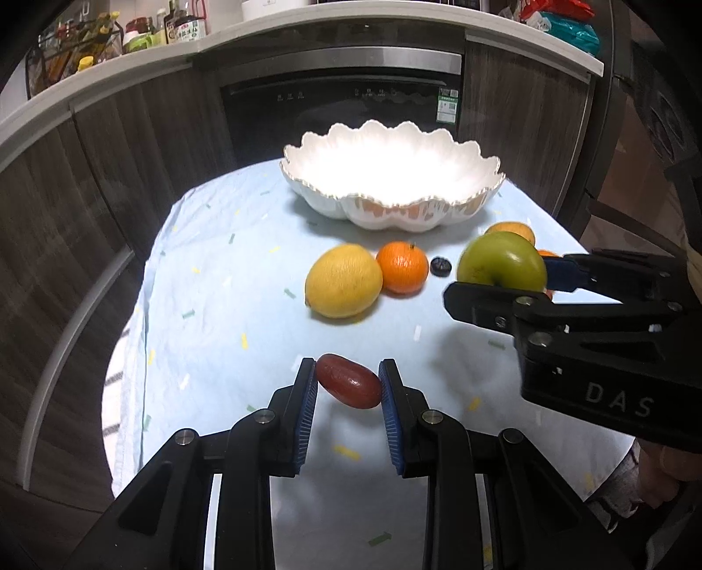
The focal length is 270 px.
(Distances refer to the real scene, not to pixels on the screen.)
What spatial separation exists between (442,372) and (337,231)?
0.628ft

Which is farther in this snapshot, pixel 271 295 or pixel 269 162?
pixel 269 162

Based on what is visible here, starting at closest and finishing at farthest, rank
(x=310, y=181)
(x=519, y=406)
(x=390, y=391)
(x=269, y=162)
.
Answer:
(x=390, y=391) → (x=519, y=406) → (x=310, y=181) → (x=269, y=162)

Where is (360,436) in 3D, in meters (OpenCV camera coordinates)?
(0.008, 0.089, 0.157)

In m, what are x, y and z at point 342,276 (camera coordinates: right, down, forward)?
(-0.004, -0.016, 0.193)

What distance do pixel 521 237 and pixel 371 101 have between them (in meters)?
0.56

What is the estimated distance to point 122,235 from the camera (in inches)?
15.73

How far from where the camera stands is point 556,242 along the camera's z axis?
0.28 meters

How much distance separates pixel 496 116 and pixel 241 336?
0.65 metres

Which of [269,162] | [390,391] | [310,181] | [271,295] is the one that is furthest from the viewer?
[269,162]

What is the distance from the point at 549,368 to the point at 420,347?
148 millimetres

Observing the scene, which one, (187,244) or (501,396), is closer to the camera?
(501,396)

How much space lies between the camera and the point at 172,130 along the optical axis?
1.448ft

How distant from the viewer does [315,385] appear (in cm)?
11.1

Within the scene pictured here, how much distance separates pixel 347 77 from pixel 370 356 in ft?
1.93

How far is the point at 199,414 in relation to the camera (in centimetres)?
16.5

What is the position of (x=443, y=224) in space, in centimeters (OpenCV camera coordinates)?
(10.3, -8.0, 27.2)

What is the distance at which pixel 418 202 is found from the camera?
0.708ft

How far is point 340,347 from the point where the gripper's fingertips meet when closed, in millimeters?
73

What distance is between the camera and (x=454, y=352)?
0.20 m

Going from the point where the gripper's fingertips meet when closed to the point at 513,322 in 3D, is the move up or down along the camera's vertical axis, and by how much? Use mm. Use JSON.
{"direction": "up", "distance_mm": 26}

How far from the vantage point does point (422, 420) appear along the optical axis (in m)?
0.07

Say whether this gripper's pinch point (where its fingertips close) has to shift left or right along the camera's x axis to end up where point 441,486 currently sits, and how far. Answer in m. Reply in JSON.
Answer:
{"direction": "right", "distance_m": 0.022}

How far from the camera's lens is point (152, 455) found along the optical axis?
0.14 m

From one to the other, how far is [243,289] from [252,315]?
3.5 cm

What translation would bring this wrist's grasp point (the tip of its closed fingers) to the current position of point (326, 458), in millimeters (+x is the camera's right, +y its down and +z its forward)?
(-14, 66, 17)

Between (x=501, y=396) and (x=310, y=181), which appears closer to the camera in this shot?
(x=501, y=396)
